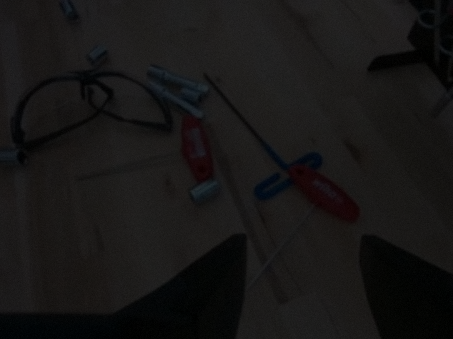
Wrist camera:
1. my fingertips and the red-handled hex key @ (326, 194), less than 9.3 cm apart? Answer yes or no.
No.
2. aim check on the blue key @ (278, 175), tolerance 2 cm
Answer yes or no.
No.
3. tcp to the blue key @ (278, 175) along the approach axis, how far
~21 cm.
